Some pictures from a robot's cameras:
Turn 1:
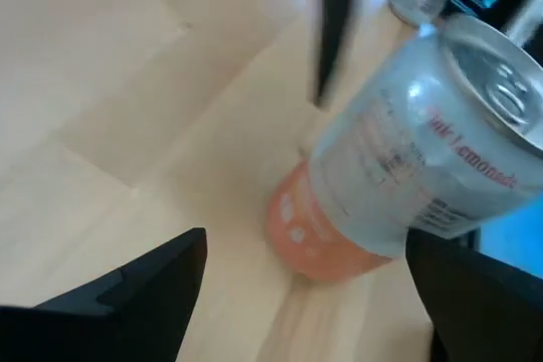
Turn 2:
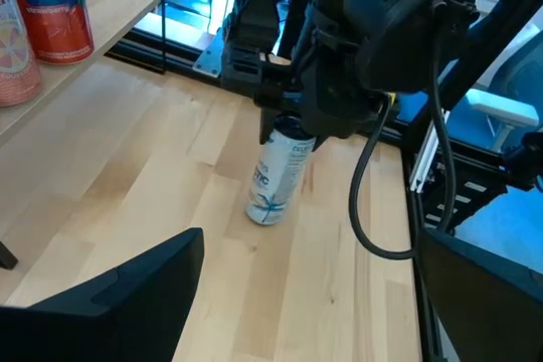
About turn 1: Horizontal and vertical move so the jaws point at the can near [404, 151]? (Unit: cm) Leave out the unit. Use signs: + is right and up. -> [2.9, 3.1]
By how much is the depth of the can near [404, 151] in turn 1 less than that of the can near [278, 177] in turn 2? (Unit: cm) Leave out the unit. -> 28.8
